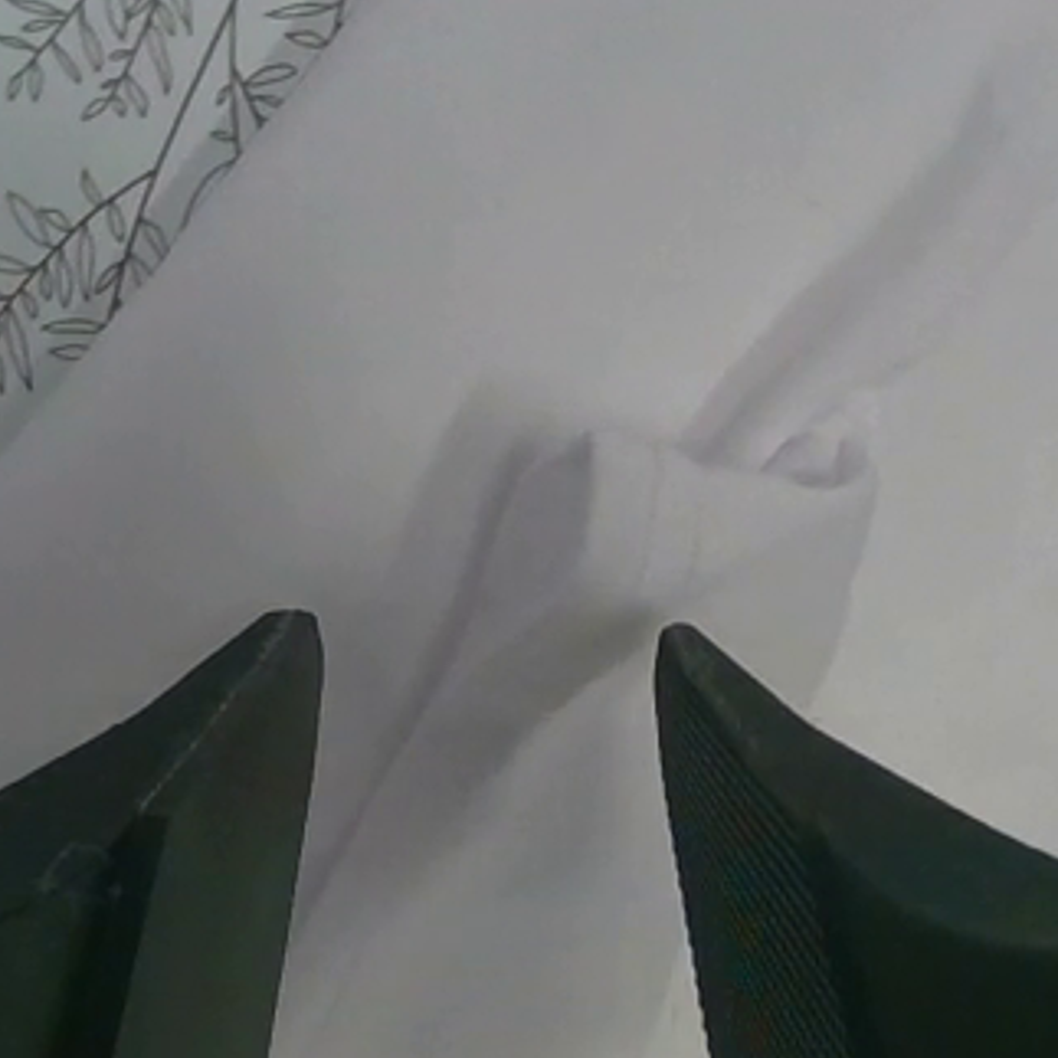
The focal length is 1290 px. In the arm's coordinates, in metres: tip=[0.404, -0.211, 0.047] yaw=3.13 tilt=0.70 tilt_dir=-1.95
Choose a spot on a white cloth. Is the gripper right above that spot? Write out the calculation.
White cloth: pixel (1026, 96)
Where the gripper would land: (415, 576)
Offset right in the picture ≈ 0.091 m
Offset up in the picture ≈ 0.066 m
Picture right, in the arm's axes = (cos(yaw), sin(yaw)) = (cos(3.13), sin(3.13)) = (-1.000, 0.012)
Picture up, in the arm's axes = (-sin(yaw), cos(yaw)) = (-0.012, -1.000)
Move = offset right * picture right + offset up * picture up = 0.091 * (-1.000, 0.012) + 0.066 * (-0.012, -1.000) = (-0.092, -0.065) m
Goal = tip + move = (0.404, -0.211) + (-0.092, -0.065) = (0.312, -0.276) m
Length of the move = sqrt((-0.092)^2 + (-0.065)^2) = 0.113 m
Lined up (within 0.02 m)? 0.113 >= 0.02, so no
